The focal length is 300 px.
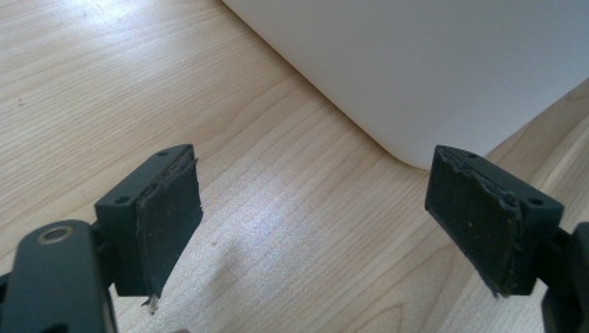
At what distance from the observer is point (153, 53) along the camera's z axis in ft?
0.630

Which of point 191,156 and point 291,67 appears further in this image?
point 291,67

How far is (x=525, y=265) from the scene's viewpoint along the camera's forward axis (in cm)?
7.1

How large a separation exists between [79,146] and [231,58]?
0.329 ft

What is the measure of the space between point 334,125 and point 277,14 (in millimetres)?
72

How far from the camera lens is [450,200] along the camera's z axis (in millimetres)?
93

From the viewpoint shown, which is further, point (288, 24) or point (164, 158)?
point (288, 24)

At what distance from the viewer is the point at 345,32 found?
14.5cm

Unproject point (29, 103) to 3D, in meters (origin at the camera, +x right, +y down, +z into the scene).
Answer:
(-0.149, -0.036, 0.168)

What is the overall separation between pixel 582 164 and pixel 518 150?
0.037 metres

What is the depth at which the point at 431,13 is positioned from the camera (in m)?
0.114

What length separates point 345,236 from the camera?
146mm

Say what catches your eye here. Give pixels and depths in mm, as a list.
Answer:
- white plastic bin [429,63]: 124 mm

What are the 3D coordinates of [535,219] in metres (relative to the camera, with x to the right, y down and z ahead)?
(0.054, 0.012, 0.067)

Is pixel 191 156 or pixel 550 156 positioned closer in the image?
pixel 191 156

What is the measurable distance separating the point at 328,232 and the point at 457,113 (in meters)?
0.079

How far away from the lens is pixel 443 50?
11.8 cm

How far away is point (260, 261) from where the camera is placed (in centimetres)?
13.8
